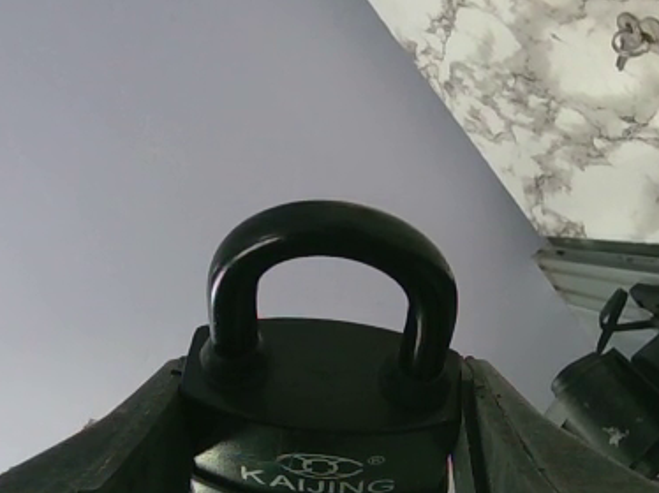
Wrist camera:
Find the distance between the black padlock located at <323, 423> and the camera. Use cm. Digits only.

11.8

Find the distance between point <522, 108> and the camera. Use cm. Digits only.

53.7

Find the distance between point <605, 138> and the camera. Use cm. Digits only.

45.6

